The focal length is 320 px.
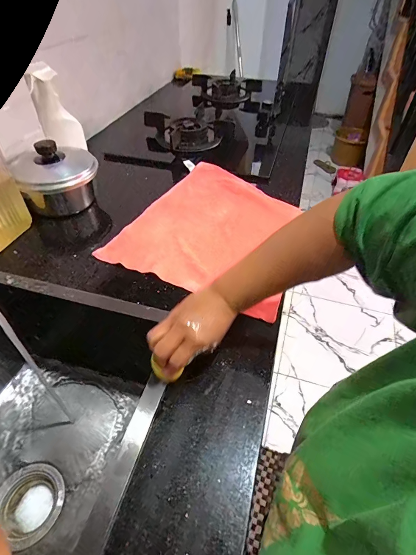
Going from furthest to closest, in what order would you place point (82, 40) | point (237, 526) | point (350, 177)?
point (350, 177) > point (82, 40) > point (237, 526)

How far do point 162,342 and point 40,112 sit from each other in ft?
2.085

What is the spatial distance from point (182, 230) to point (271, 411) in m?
0.933

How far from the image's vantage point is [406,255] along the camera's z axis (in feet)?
0.841

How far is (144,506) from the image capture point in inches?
12.17

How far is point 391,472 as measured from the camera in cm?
20.7

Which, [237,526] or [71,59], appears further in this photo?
[71,59]

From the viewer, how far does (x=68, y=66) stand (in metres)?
1.028

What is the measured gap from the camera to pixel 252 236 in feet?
1.982

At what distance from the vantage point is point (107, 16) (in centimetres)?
117.8

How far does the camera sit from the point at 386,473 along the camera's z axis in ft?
0.688

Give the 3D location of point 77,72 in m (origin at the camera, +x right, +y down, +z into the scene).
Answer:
(-0.428, -0.673, 1.039)

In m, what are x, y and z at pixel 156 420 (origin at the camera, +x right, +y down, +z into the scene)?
(-0.059, 0.165, 0.365)

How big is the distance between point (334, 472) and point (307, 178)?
8.519 ft

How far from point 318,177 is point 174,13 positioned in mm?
1607

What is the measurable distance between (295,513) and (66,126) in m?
0.838

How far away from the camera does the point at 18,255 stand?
56.8cm

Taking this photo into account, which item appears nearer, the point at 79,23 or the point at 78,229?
the point at 78,229

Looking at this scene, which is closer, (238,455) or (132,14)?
(238,455)

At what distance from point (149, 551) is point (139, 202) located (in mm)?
803

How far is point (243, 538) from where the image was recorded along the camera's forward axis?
0.294m

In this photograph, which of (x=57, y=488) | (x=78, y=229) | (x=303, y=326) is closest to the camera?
(x=57, y=488)

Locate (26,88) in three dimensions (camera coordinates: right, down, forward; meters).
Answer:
(-0.378, -0.395, 0.660)
